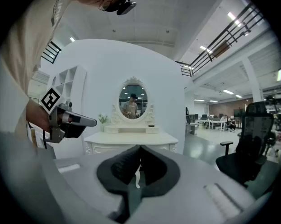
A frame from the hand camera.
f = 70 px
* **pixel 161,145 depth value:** 0.600 m
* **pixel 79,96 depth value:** 1.016 m
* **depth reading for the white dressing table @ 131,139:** 0.681 m
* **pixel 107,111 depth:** 1.031 m
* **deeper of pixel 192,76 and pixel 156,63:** Pixel 192,76
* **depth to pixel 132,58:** 1.090 m
